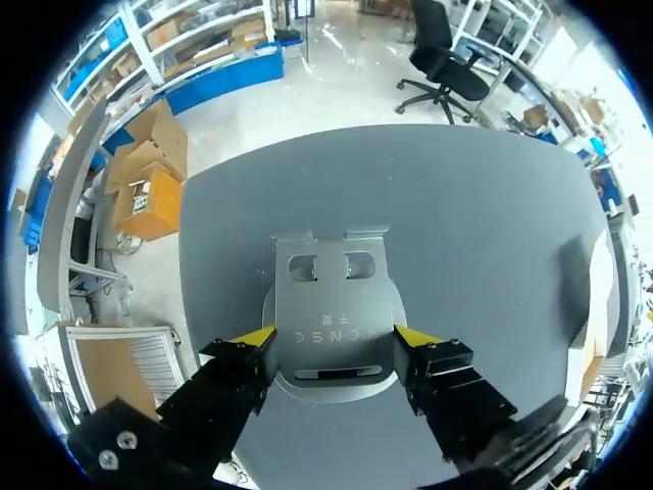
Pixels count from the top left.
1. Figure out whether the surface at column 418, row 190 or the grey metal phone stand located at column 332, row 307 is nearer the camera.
The grey metal phone stand located at column 332, row 307
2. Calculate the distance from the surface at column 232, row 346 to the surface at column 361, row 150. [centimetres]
Around 24.3 centimetres
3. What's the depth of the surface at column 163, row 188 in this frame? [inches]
Around 33.0 inches
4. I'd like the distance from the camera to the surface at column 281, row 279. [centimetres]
Around 11.3 centimetres
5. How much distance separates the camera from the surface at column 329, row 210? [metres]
Around 0.218 metres
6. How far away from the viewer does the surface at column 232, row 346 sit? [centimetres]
Around 7.9 centimetres
